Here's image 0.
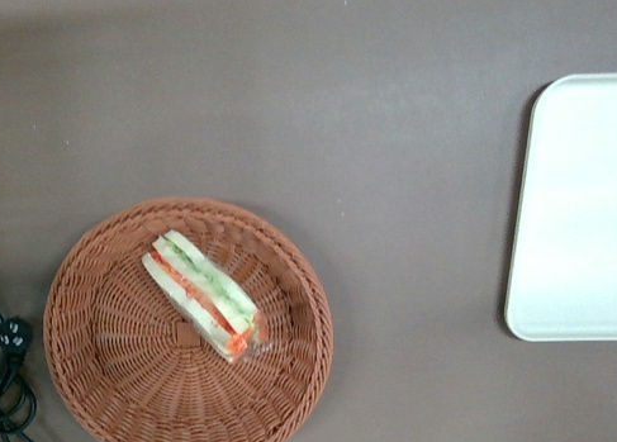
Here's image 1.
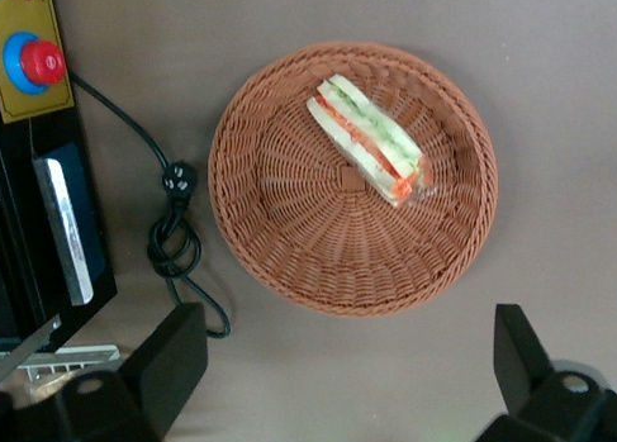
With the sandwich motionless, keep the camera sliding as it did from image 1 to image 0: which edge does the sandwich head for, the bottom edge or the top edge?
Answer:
The bottom edge.
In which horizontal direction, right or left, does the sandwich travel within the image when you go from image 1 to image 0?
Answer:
Left.
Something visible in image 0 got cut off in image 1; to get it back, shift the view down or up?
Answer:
Up.
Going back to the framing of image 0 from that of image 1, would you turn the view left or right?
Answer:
Right.
